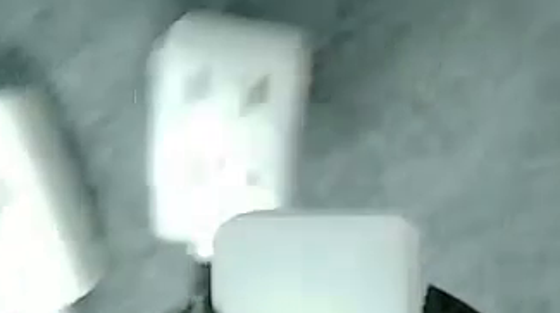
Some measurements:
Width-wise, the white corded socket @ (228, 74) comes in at 3 cm.
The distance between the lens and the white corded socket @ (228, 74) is 16 cm.
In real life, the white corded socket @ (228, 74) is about 6 cm long.
